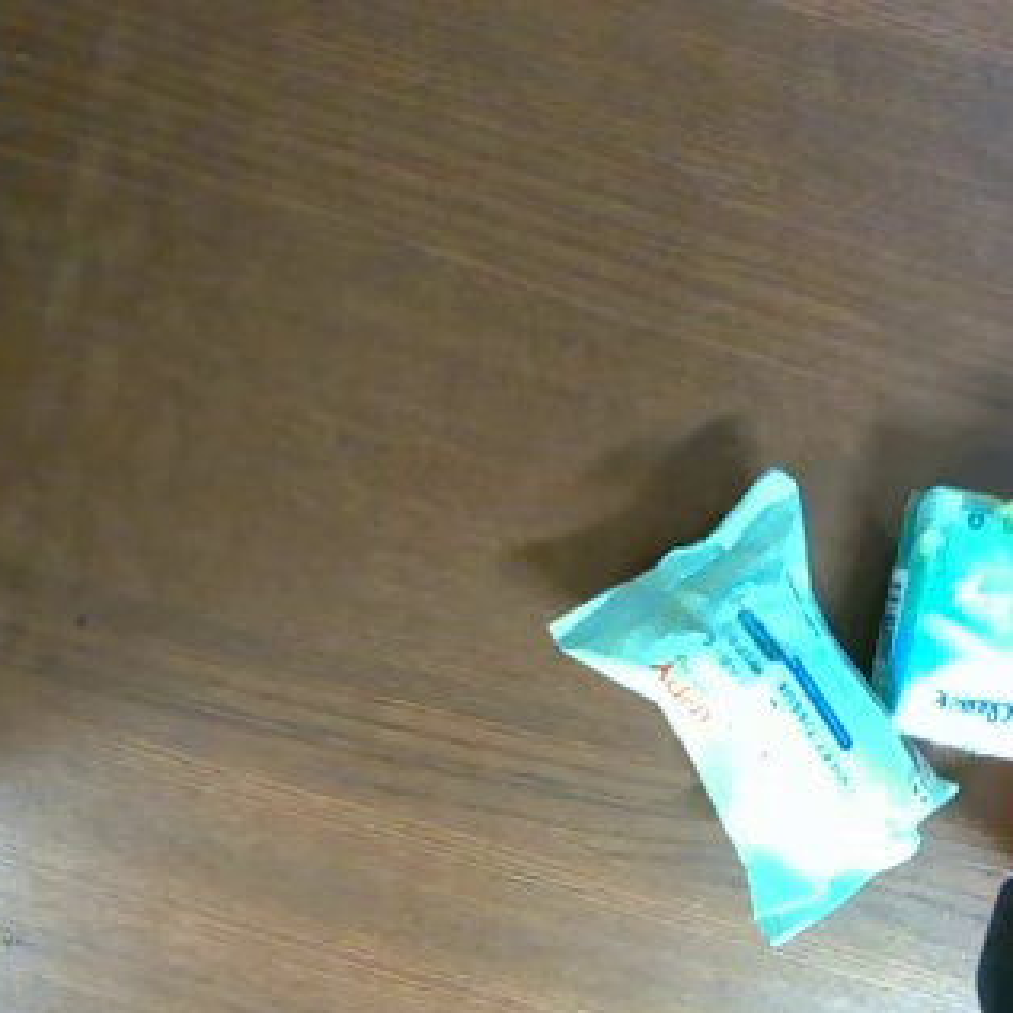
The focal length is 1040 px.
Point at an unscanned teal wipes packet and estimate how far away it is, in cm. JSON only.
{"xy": [707, 634], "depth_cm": 30.4}
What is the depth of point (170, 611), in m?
0.349
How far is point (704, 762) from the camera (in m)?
0.314
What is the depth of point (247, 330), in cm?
33.9
